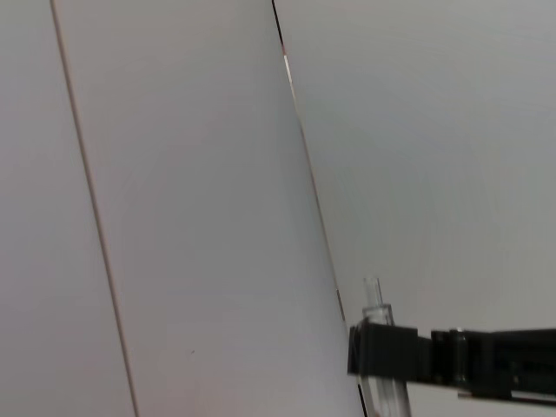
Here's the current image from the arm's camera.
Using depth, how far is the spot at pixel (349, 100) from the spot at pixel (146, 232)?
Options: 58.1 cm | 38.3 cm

38.3 cm

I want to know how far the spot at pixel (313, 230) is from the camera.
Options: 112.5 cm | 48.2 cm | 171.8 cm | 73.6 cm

73.6 cm

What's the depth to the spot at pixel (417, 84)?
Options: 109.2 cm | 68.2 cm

68.2 cm

